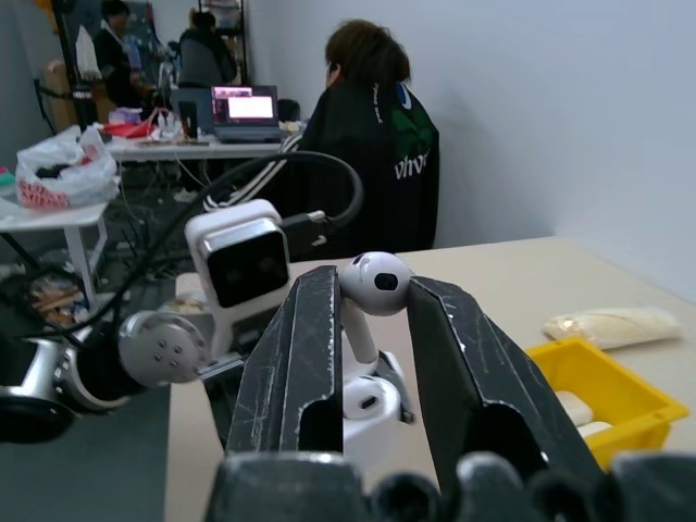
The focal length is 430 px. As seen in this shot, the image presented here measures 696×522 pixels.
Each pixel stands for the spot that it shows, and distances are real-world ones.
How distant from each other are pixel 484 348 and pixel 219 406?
0.541ft

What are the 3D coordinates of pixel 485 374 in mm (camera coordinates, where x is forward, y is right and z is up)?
(63, 21, -17)

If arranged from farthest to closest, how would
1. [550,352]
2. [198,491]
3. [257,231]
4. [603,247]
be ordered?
[603,247], [550,352], [198,491], [257,231]

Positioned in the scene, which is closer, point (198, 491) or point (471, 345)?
point (471, 345)

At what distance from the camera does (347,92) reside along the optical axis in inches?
44.13

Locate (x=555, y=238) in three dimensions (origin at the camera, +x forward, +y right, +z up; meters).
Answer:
(0.899, 0.444, 0.044)

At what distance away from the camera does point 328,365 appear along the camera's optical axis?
6.3cm

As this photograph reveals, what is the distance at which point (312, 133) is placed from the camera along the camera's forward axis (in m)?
1.149

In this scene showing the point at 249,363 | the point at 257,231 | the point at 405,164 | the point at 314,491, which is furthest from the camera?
the point at 405,164

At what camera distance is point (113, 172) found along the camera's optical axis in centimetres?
147.2

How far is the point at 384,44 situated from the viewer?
1.110 meters

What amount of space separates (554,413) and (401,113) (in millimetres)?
1200

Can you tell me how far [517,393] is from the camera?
2.42 inches

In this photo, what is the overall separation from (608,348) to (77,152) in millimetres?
1563

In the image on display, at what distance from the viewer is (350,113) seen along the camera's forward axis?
111.4 cm

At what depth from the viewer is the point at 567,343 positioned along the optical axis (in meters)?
0.438

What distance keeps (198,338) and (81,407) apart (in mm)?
109

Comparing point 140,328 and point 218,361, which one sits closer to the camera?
point 218,361

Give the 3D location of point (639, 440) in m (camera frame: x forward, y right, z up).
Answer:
(0.340, 0.236, -0.144)

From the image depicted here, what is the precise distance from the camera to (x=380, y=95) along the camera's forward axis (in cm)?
113.9

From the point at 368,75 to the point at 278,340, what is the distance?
45.60 inches

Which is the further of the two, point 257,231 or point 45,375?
point 45,375
